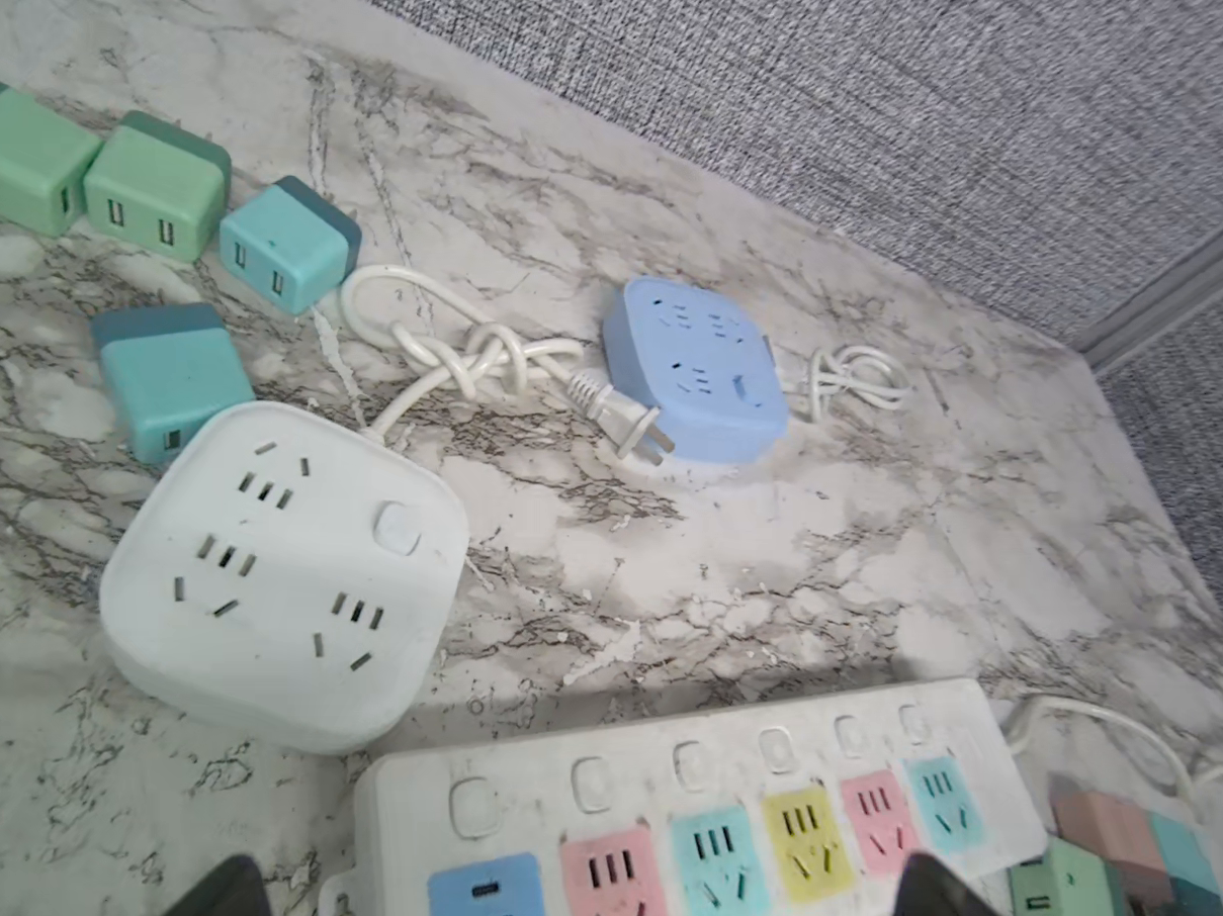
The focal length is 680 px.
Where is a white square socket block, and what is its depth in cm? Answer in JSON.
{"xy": [279, 581], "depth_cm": 20.6}
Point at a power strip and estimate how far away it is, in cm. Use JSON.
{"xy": [577, 873], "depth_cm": 20.5}
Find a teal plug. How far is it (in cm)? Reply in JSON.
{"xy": [172, 367], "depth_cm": 22.8}
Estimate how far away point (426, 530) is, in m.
0.236
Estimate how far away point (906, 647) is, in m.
0.367
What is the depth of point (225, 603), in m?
0.196
